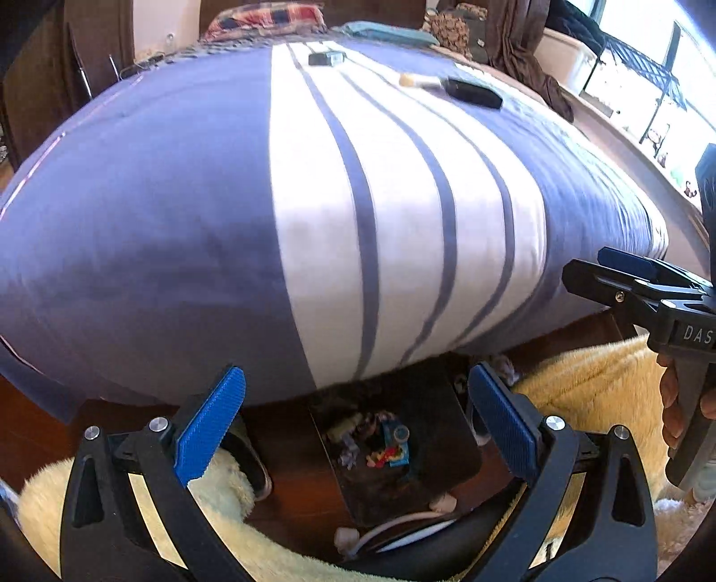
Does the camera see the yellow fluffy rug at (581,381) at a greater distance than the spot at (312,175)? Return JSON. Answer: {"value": true}
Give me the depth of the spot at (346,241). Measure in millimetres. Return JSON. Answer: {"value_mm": 146}
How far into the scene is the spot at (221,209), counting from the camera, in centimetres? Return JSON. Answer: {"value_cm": 12.8}
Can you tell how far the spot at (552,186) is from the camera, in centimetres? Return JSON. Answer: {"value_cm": 18.9}
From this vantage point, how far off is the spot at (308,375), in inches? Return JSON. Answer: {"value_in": 9.1}
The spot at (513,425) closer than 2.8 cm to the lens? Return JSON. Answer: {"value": false}
